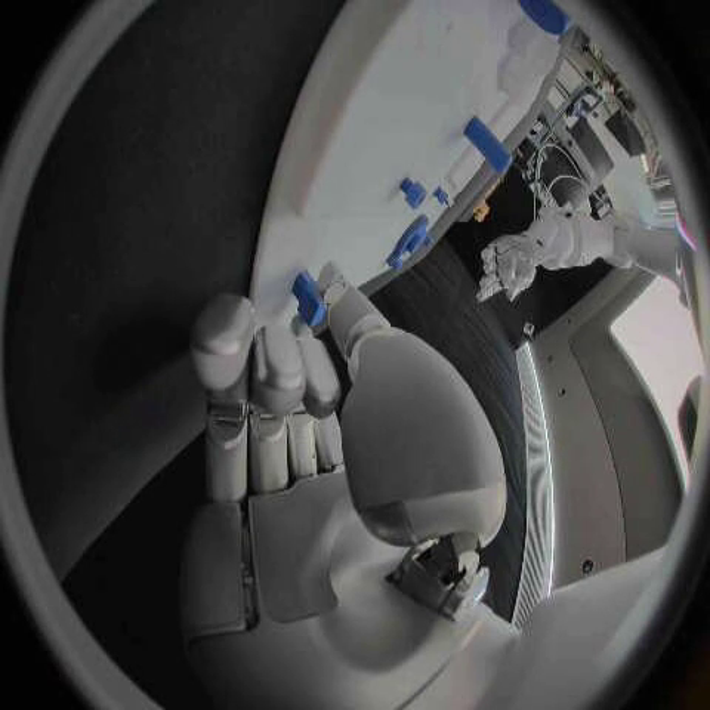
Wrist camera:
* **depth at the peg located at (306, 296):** 12 centimetres.
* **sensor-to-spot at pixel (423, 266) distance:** 148 centimetres.
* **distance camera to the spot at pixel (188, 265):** 6 centimetres.
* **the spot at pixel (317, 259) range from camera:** 13 centimetres.
